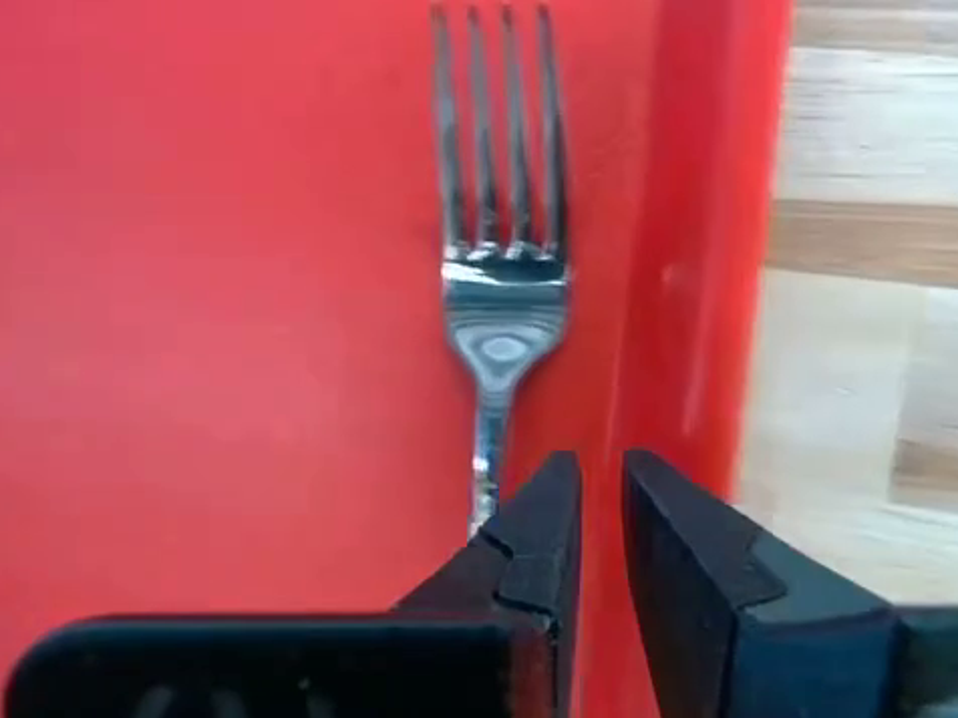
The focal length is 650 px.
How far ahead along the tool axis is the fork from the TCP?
About 3.6 cm
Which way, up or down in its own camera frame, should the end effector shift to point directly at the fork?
Up
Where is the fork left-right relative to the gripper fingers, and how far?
1.8 cm left
